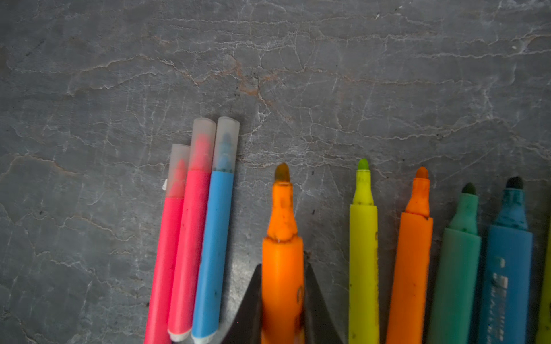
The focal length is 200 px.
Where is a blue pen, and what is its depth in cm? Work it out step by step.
Pixel: (215, 241)
Opposite edges: (204, 229), (227, 232)
Apparent size = √((227 - 204)² + (232 - 229)²) = 23 px
Physical size ≈ 1.4 cm
Depth = focal length × physical size / apparent size = 200 × 1.4 / 23 = 12.2 cm
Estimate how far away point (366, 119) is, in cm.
13.0
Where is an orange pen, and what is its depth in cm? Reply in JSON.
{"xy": [406, 317], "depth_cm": 9.9}
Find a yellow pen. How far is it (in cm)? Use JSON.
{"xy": [362, 282], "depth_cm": 10.5}
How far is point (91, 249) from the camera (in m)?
0.153
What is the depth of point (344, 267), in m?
0.118
